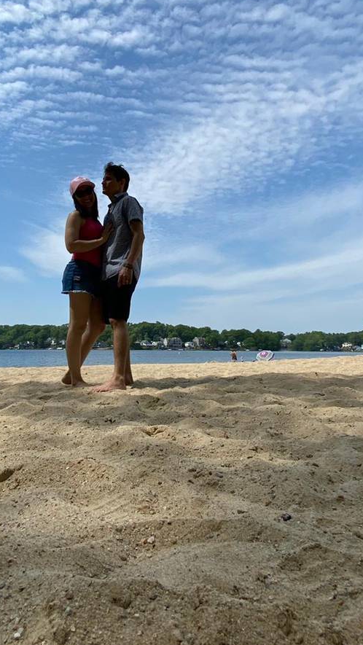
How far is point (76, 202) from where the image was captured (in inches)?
183

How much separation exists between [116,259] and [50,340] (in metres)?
44.8

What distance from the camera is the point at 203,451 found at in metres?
2.48

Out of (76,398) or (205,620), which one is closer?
(205,620)

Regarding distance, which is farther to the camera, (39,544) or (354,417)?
(354,417)

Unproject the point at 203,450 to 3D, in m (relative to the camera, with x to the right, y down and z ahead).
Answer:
(0.09, 0.58, 2.49)

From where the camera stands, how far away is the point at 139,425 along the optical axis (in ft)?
9.27

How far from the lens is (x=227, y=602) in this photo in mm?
1403

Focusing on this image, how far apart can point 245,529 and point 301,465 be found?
1.98 ft

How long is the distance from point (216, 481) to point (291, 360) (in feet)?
26.3

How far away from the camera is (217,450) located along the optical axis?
2.50 m

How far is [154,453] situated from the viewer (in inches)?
93.1

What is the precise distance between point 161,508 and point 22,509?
491 millimetres

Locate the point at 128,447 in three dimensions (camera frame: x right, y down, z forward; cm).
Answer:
(-24, 56, 243)

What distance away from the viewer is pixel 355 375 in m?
5.29

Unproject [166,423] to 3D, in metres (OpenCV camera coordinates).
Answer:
(-0.09, 0.56, 3.03)

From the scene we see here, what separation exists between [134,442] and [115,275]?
2171 mm

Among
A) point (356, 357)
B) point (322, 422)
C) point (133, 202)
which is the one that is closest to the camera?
point (322, 422)

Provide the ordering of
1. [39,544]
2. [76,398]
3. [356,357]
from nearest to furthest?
[39,544]
[76,398]
[356,357]

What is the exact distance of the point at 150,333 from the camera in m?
45.5

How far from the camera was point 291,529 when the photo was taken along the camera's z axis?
177 centimetres

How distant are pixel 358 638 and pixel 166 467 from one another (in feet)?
3.32

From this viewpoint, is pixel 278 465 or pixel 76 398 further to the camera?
pixel 76 398
